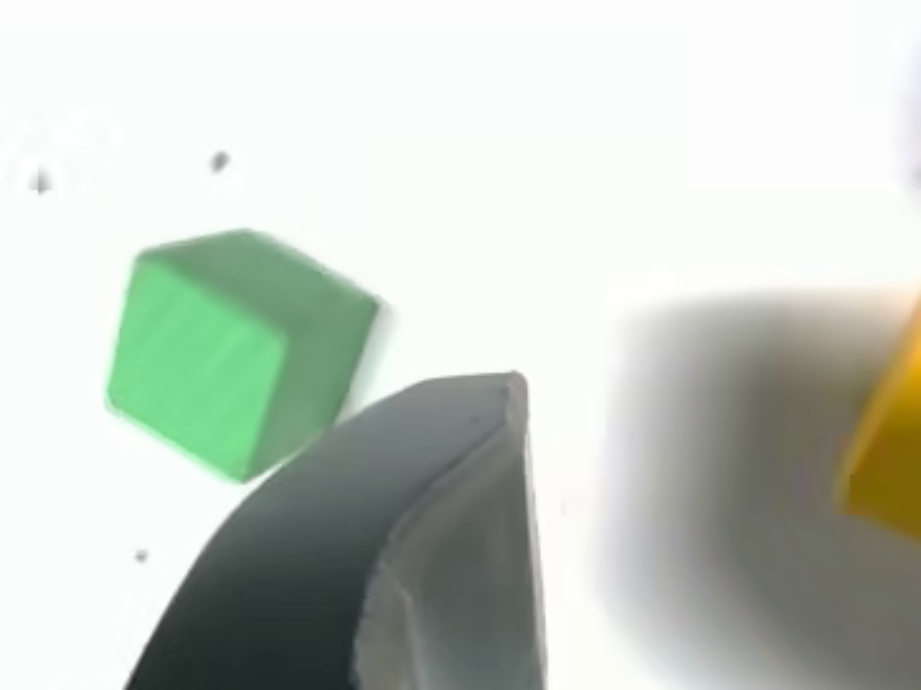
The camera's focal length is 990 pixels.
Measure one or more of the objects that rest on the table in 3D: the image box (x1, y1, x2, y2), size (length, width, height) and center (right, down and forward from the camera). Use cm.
- green cube: [107, 231, 378, 482]; [4.3, 4.0, 4.1]; [-4.7, 0.0, 23.3] cm

